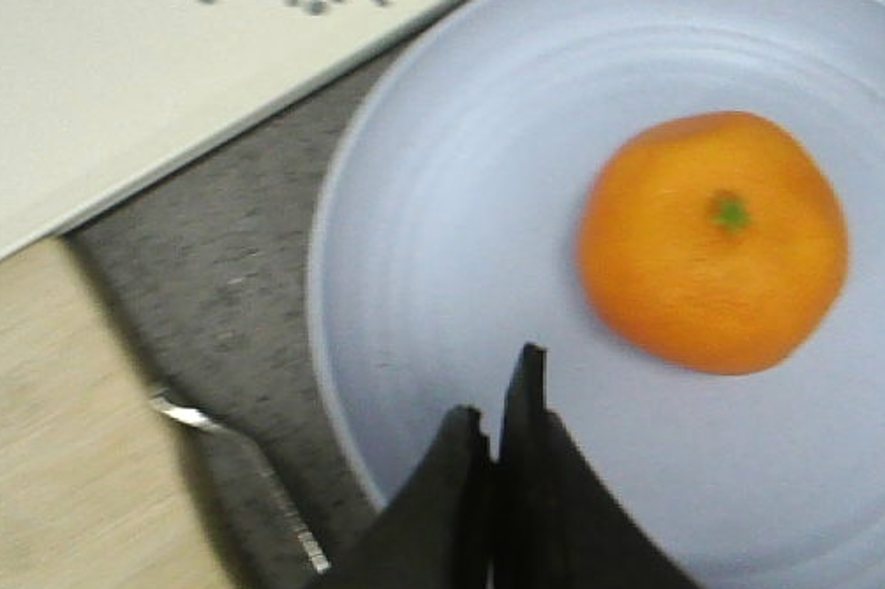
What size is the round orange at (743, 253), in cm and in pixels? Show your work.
Actual size ≈ 6.9 cm
Opposite edges: (597, 180), (835, 299)
Size in pixels = √((835 - 597)² + (299 - 180)²) = 266 px
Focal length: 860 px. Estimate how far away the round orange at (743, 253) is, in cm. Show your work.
Depth = focal length × actual size / size in pixels = 860 × 6.9 / 266 = 22.3 cm
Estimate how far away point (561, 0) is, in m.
0.282
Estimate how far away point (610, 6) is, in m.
0.286
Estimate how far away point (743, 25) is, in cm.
28.8
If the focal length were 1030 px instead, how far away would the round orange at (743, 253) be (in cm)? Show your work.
Depth = focal length × actual size / size in pixels = 1030 × 6.9 / 266 = 26.7 cm
